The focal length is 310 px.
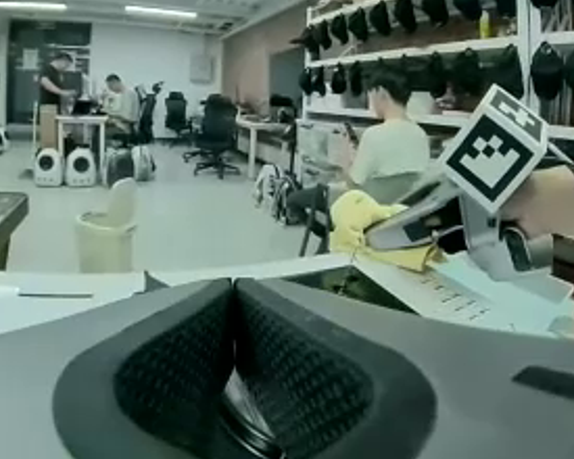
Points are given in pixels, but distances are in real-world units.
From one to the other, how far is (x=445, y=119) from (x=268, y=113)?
3178 millimetres

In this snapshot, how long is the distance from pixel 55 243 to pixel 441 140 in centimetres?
281.4

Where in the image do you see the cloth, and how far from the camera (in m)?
[368, 211], 0.348 m

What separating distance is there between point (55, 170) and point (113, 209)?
229.1 centimetres

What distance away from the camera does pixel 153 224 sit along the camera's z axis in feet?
8.45

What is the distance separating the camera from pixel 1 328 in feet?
0.86

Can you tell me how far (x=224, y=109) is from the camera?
435.6 cm

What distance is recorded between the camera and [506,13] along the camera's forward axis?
127.2 centimetres

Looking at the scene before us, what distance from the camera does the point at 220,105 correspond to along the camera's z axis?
433.5 cm

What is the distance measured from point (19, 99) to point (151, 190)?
125.08 inches

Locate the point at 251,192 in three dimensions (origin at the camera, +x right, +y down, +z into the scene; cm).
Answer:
(-41.2, -41.9, 371.7)

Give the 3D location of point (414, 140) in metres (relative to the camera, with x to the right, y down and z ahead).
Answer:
(0.662, -0.420, 1.553)

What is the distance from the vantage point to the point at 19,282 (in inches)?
13.07

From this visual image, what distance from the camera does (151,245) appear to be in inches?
87.42

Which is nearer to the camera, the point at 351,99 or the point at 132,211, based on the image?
the point at 132,211

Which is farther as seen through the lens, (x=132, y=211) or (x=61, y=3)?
(x=61, y=3)

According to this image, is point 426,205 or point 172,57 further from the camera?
point 172,57

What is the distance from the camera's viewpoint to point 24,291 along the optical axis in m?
0.32
